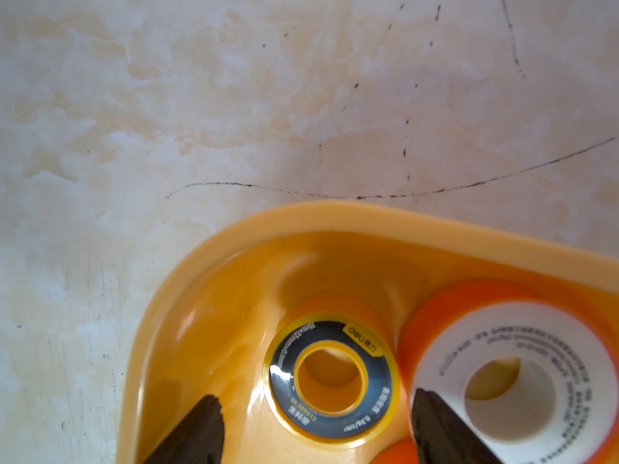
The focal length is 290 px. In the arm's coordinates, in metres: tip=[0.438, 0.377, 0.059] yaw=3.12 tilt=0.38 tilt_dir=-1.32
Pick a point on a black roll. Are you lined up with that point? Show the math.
Black roll: pixel (331, 382)
Going straight down, the gripper lands at: (325, 381)
Offset right in the picture ≈ 0.002 m
Offset up in the picture ≈ -0.001 m
Picture right, in the arm's axes = (cos(yaw), sin(yaw)) = (cos(3.12), sin(3.12)) = (-1.000, 0.022)
Picture up, in the arm's axes = (-sin(yaw), cos(yaw)) = (-0.022, -1.000)
Move = offset right × picture right + offset up × picture up = 0.002 × (-1.000, 0.022) + (-0.001) × (-0.022, -1.000) = (-0.002, 0.001) m
Target = tip + move = (0.438, 0.377) + (-0.002, 0.001) = (0.436, 0.378) m
Distance to move = √((-0.002)² + 0.001²) = 0.002 m
Lined up (within 0.02 m)? 0.002 < 0.02, so yes
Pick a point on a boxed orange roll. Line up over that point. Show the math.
Boxed orange roll: pixel (517, 388)
Going straight down, the gripper lands at: (325, 381)
Offset right in the picture ≈ 0.074 m
Offset up in the picture ≈ 0.000 m
Picture right, in the arm's axes = (cos(yaw), sin(yaw)) = (cos(3.12), sin(3.12)) = (-1.000, 0.022)
Picture up, in the arm's axes = (-sin(yaw), cos(yaw)) = (-0.022, -1.000)
Move = offset right × picture right + offset up × picture up = 0.074 × (-1.000, 0.022) + 0.000 × (-0.022, -1.000) = (-0.074, 0.002) m
Target = tip + move = (0.438, 0.377) + (-0.074, 0.002) = (0.364, 0.379) m
Distance to move = √((-0.074)² + 0.002²) = 0.074 m
Lined up already (within 0.02 m)? 0.074 ≥ 0.02, so no
